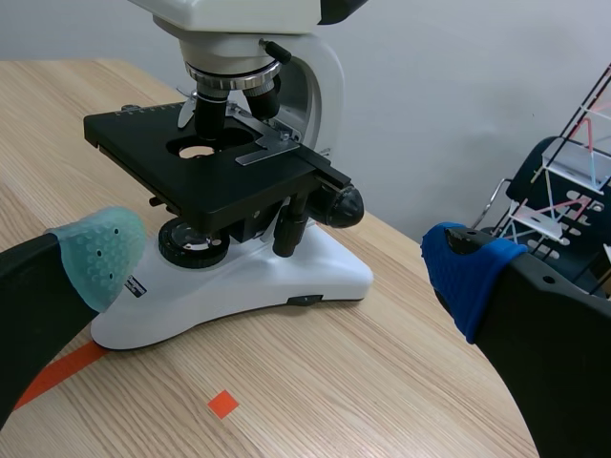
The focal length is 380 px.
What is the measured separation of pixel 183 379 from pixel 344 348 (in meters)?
0.169

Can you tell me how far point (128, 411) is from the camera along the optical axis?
301 mm

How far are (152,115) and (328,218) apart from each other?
6.87 inches

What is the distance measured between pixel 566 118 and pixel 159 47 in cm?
135.1

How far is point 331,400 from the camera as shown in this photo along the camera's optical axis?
0.360 m

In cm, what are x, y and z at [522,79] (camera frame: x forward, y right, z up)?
(117.8, 67.3, 47.1)

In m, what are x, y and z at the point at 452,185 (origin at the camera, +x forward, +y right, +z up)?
(1.440, 0.546, 0.160)

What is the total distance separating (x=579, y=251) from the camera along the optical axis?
46.45 inches

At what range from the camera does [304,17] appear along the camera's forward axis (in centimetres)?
24.9

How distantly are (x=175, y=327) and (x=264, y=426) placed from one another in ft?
0.389

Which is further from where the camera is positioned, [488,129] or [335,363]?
[488,129]

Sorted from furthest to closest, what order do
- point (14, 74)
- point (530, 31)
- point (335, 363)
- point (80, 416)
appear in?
point (530, 31) > point (14, 74) > point (335, 363) > point (80, 416)

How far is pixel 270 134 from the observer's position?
332 mm

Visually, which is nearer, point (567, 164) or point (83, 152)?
point (83, 152)

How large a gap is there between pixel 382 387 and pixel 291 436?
0.367 feet

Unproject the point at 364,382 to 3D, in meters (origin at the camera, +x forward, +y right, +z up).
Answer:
(0.385, 0.054, -0.161)

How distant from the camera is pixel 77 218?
449 millimetres

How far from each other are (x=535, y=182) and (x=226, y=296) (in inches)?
45.78

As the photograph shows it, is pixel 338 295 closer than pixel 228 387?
No

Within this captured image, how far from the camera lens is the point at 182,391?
0.326 metres

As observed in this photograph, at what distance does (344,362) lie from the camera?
397 mm

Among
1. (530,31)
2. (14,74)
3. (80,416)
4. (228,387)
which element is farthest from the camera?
(530,31)

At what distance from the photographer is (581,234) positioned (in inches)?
45.56
